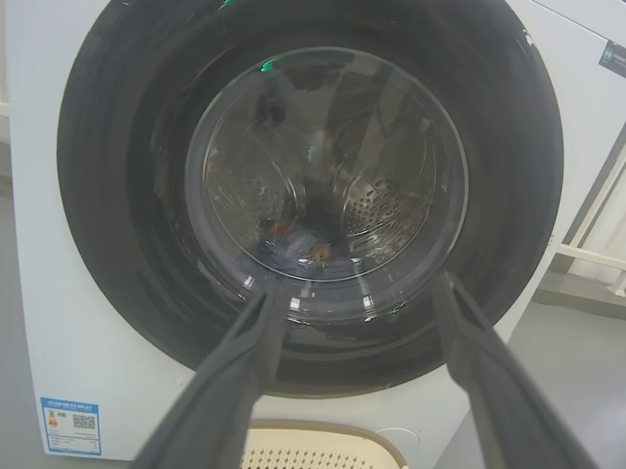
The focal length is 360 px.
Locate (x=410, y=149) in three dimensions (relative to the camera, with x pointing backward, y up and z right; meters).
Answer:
(-0.380, 0.092, 0.106)

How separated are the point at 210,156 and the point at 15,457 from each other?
0.524 m

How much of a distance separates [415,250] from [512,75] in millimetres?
219

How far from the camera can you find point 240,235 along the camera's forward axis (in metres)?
0.424

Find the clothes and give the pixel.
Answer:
(297, 245)

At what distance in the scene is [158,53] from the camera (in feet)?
1.017

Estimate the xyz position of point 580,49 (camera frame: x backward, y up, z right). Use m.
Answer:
(-0.322, 0.188, 0.266)

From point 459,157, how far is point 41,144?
39.5 cm

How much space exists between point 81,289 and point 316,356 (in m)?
0.264

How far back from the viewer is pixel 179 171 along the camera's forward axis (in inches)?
14.82

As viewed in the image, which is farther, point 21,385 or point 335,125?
point 21,385

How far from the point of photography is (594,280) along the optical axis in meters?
1.455

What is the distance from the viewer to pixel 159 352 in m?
0.455

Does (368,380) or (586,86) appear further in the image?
(368,380)

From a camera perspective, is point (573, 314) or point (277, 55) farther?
point (573, 314)

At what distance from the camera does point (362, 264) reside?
450 millimetres

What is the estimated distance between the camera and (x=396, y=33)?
11.89 inches

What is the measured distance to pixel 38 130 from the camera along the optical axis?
0.355 metres
